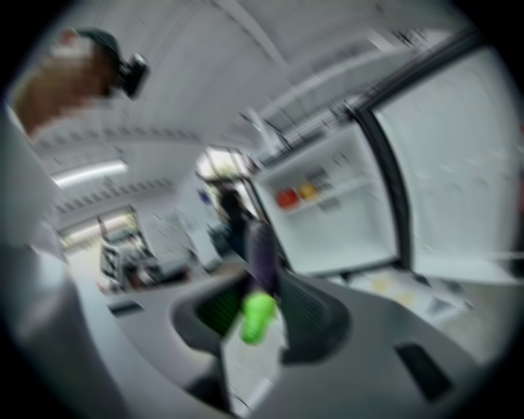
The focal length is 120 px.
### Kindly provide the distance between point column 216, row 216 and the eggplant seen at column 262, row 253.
4.12 m.

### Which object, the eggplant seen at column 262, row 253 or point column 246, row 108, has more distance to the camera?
Point column 246, row 108.

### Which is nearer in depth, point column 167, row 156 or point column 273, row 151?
Point column 273, row 151.

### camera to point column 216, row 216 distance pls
3.94 m.

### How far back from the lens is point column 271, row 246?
0.12 m.

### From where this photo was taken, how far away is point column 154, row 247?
2.05 m.

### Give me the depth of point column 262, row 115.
0.94 m.

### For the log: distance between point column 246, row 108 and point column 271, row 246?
2.36 m.

